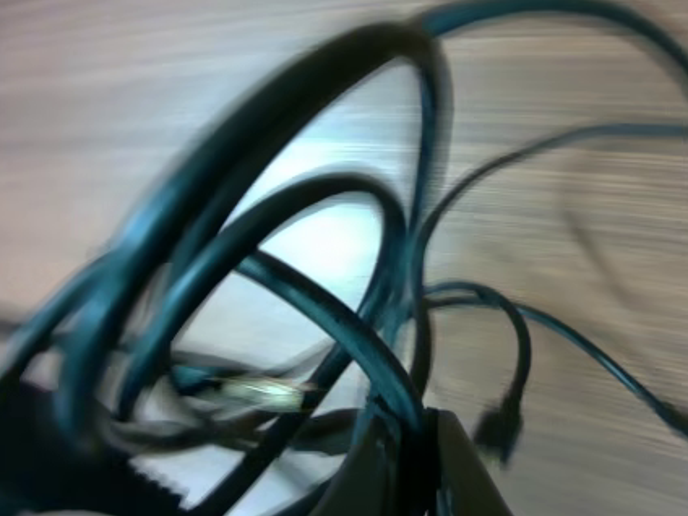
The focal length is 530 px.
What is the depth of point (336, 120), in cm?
34.7
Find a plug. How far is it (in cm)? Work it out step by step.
Location: (495, 437)
Edges: (481, 420), (518, 437)
Size in the image = √((518 - 481)² + (437 - 420)²) = 41 px
Actual size ≈ 2.2 cm
Depth = focal length × actual size / size in the image = 530 × 2.2 / 41 = 28.4 cm
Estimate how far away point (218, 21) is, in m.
0.390
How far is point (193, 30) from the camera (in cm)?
39.8
